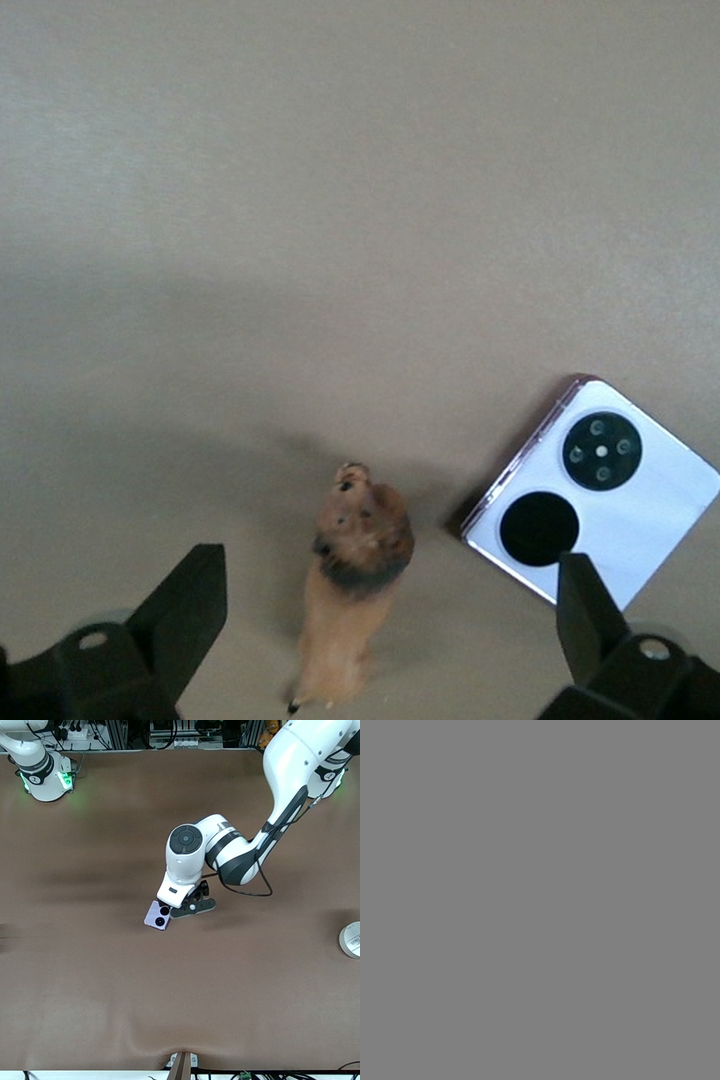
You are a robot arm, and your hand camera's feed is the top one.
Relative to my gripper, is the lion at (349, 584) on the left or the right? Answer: Left
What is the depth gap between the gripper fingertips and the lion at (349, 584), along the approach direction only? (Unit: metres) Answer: 0.014 metres
